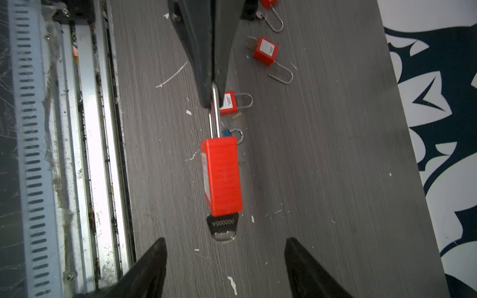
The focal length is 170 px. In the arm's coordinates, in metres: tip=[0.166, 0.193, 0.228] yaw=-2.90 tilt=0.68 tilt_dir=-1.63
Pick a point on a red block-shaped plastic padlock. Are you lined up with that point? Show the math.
Red block-shaped plastic padlock: at (223, 177)
Spot straight below the gripper: (220, 236)
Offset right in the picture ≈ -0.001 m
Offset up in the picture ≈ 0.035 m
Picture right, in the arm's axes = (cos(yaw), sin(yaw)) = (cos(-2.90), sin(-2.90)) = (-0.971, -0.239)
Picture up, in the arm's axes = (-sin(yaw), cos(yaw)) = (0.239, -0.971)
Move = offset right * picture right + offset up * picture up = -0.001 * (-0.971, -0.239) + 0.035 * (0.239, -0.971) = (0.009, -0.034) m
Goal = tip + move = (0.166, 0.193) + (0.009, -0.034) = (0.175, 0.159) m
Length of the move = sqrt(0.009^2 + (-0.034)^2) = 0.035 m
Lined up (within 0.02 m)? 0.035 >= 0.02, so no
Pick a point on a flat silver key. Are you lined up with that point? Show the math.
Flat silver key: at (223, 228)
Spot straight below the gripper: (220, 236)
Offset right in the picture ≈ 0.002 m
Offset up in the picture ≈ 0.005 m
Picture right, in the arm's axes = (cos(yaw), sin(yaw)) = (cos(-2.90), sin(-2.90)) = (-0.971, -0.239)
Picture up, in the arm's axes = (-sin(yaw), cos(yaw)) = (0.239, -0.971)
Move = offset right * picture right + offset up * picture up = 0.002 * (-0.971, -0.239) + 0.005 * (0.239, -0.971) = (-0.001, -0.005) m
Goal = tip + move = (0.166, 0.193) + (-0.001, -0.005) = (0.165, 0.188) m
Length of the move = sqrt((-0.001)^2 + (-0.005)^2) = 0.005 m
Lined up (within 0.02 m)? 0.005 < 0.02, so yes
